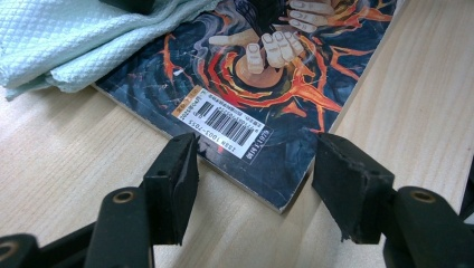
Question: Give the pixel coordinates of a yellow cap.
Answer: I don't see any yellow cap in this image.

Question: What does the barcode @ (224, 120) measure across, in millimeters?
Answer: 21 millimetres

